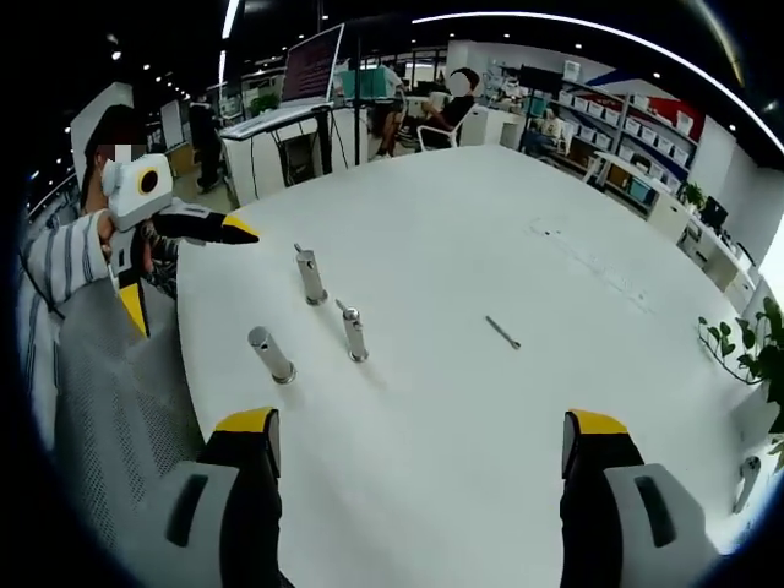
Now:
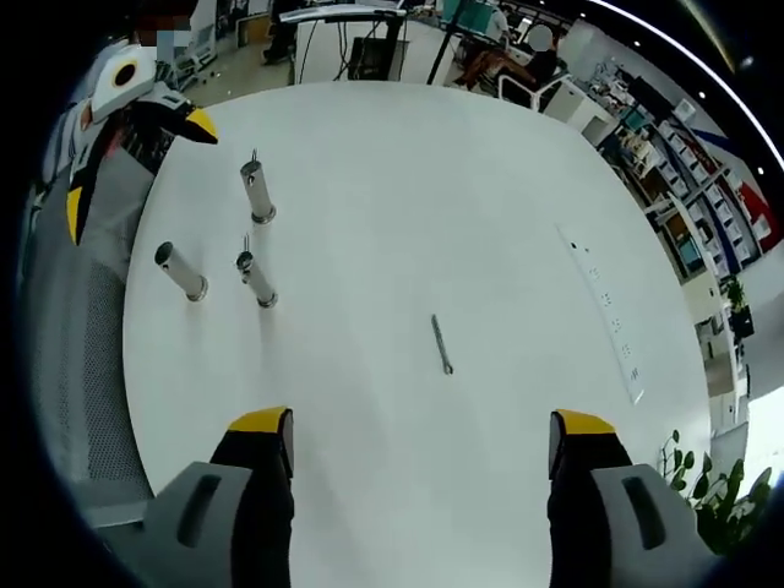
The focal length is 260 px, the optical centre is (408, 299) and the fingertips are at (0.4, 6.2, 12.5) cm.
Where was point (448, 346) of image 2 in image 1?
[508, 330]
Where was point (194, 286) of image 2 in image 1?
[285, 367]
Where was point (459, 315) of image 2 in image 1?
[502, 309]
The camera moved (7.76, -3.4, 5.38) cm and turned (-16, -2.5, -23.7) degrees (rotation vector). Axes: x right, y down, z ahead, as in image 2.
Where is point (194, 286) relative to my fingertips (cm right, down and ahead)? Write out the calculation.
Same point in image 1: (285, 367)
Lens distortion: too large to triangulate
Depth ~ 17.0 cm
Right of the camera ~ -18.8 cm
Down from the camera ~ -1.2 cm
Offset = (right, down, depth) - fingertips = (-18.8, -1.2, 17.0) - (0.4, 6.2, 12.5) = (-19.2, -7.4, 4.5) cm
Is that point where the fingertips would close? no
